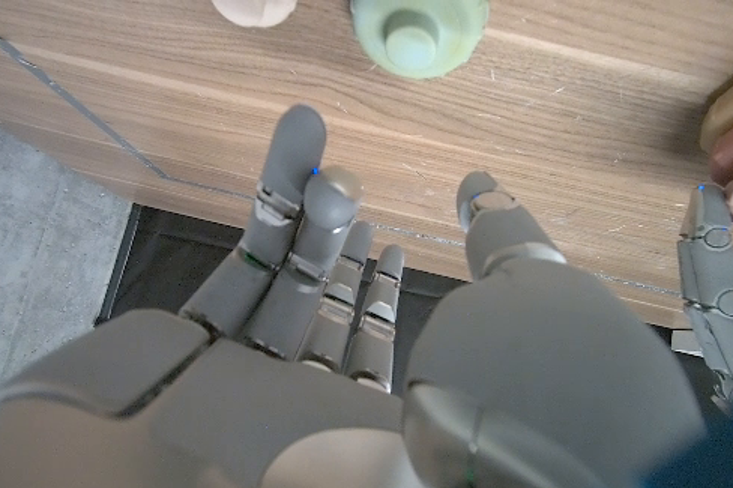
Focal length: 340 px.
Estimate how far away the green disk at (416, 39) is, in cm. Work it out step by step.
Physical size ≈ 5.8 cm
Edges: (358, 39), (479, 39)
Apparent size = 479 - 358 = 121 px
Distance = focal length * physical size / apparent size = 340 * 5.8 / 121 = 16.3 cm
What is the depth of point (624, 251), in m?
0.407
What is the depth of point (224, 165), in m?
0.432
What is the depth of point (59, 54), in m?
0.278
